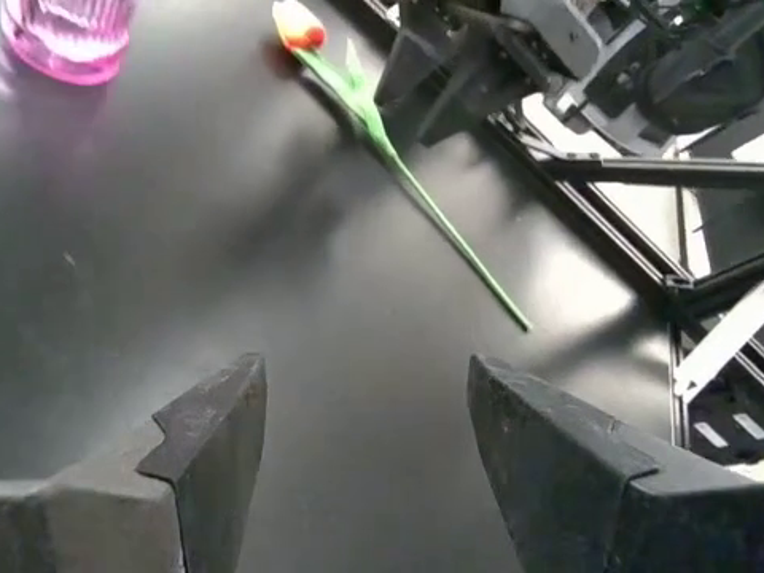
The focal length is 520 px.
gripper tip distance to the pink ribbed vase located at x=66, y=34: 264 millimetres.
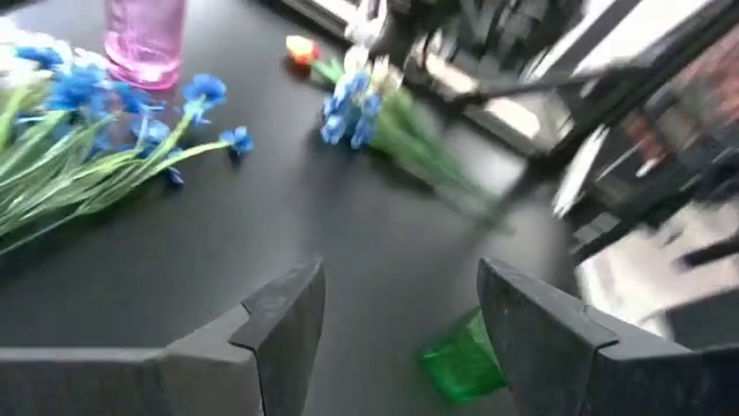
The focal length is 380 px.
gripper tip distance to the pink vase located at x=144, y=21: 344 millimetres.
